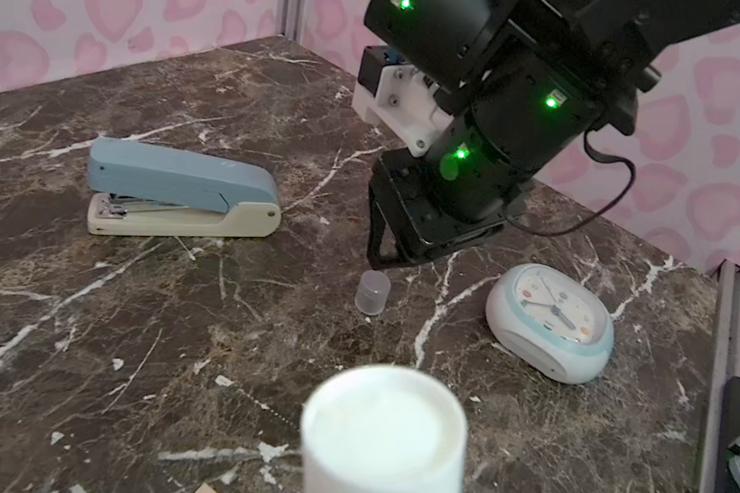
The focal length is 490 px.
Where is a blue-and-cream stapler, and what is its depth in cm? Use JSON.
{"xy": [183, 189], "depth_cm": 38.6}
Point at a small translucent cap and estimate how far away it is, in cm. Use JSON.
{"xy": [372, 294], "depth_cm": 39.1}
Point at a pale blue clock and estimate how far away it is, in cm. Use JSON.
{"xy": [549, 323], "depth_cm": 39.1}
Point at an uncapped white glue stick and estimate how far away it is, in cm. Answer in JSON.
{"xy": [381, 473], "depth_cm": 6.0}
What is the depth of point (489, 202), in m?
0.29
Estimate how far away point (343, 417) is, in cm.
6.7
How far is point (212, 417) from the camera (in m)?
0.31
